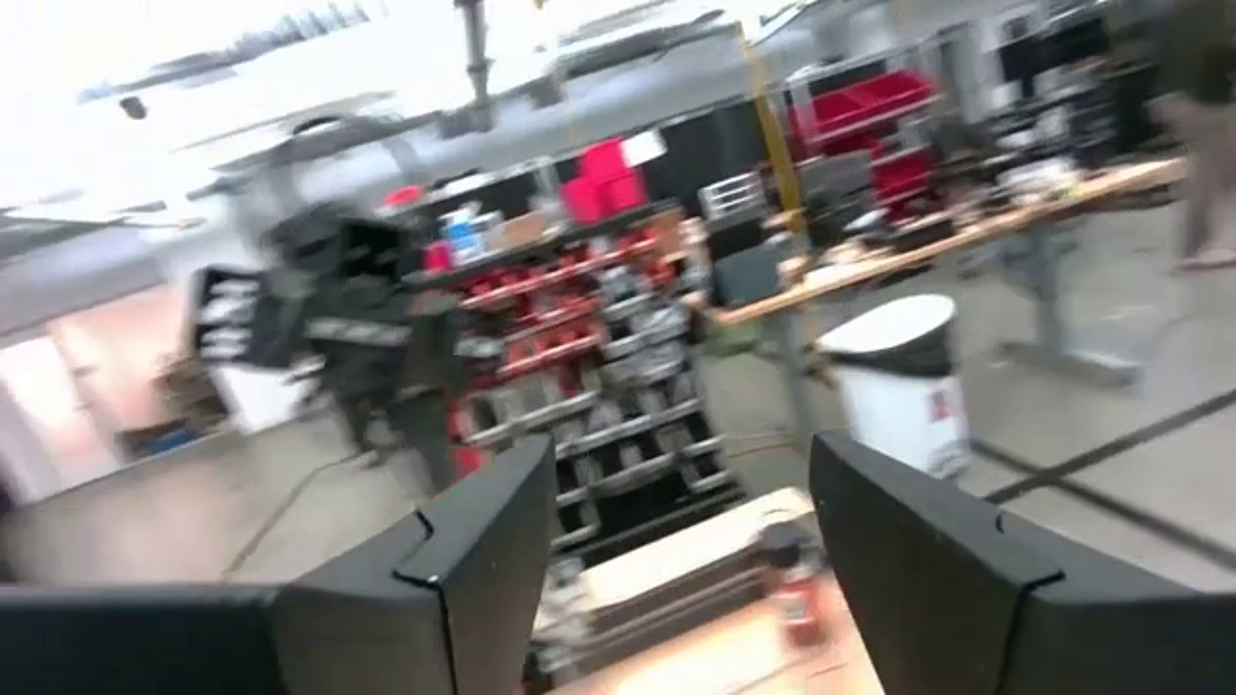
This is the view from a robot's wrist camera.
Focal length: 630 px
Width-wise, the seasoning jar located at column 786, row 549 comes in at 4.9 centimeters.
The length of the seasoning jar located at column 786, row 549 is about 11.5 centimeters.
